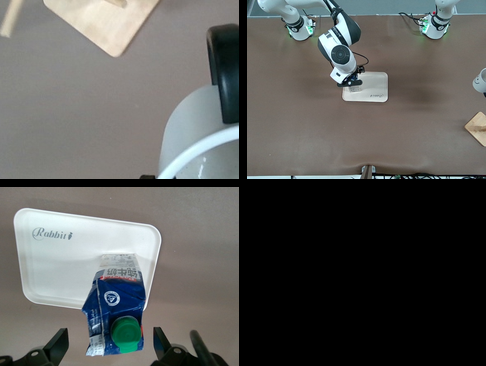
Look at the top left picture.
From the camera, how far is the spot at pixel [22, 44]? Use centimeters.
60.3
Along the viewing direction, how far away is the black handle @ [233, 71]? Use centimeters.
11.8
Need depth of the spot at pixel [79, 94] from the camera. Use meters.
0.590
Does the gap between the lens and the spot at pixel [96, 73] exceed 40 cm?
Yep.
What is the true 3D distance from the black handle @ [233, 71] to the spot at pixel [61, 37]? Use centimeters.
48.7
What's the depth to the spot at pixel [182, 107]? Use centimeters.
18.0
